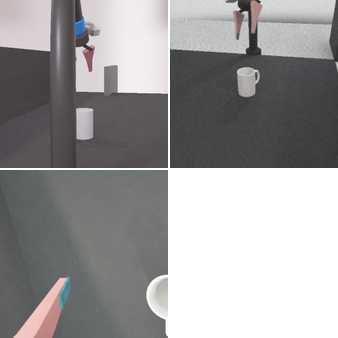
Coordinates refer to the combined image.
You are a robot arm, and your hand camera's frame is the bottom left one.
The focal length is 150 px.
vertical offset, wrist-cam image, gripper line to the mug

157 millimeters down

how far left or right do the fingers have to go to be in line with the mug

116 millimeters right

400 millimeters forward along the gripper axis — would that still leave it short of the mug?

no

